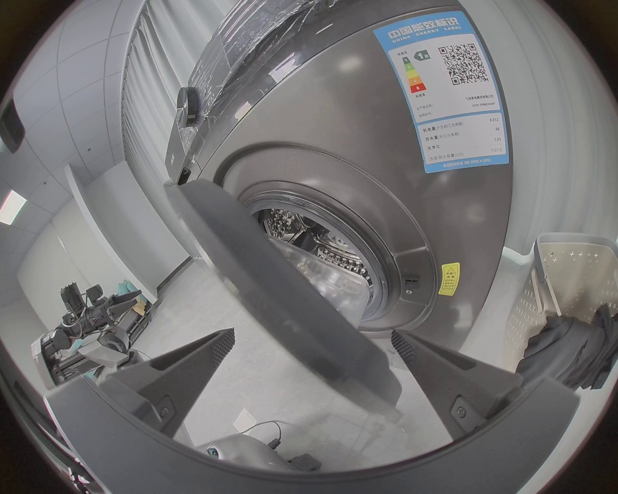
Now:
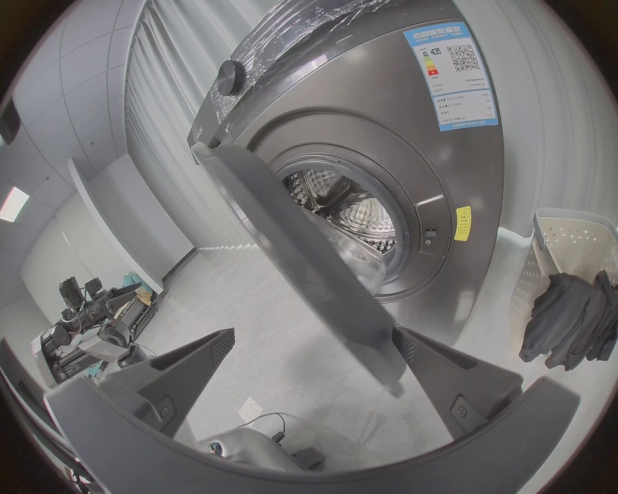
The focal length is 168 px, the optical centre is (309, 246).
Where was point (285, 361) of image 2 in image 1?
[272, 382]
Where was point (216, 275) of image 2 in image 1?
[209, 287]
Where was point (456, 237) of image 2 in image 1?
[440, 292]
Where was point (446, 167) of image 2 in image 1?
[432, 218]
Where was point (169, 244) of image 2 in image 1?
[164, 253]
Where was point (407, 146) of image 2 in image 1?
[382, 191]
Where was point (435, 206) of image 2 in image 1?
[417, 258]
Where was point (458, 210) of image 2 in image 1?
[443, 266]
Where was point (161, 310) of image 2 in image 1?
[155, 320]
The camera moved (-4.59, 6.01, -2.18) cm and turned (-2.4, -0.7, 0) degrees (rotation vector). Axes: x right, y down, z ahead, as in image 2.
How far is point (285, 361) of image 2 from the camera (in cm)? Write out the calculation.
Same point in image 1: (272, 382)
Lens distortion: too large to triangulate
Estimated depth ≈ 64.0 cm
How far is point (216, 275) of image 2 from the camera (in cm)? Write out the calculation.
Same point in image 1: (209, 287)
Lens distortion: too large to triangulate
Estimated depth ≈ 174.2 cm
